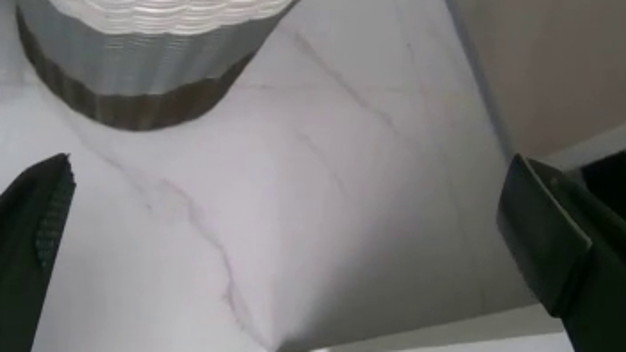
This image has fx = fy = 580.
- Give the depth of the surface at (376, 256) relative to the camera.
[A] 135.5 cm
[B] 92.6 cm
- [B]
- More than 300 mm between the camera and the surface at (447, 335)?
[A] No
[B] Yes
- [B]
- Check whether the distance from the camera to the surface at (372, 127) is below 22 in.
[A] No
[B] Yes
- [A]
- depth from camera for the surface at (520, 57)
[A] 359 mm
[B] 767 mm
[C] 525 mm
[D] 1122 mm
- [D]
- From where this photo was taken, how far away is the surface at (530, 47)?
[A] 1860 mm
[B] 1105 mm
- [B]
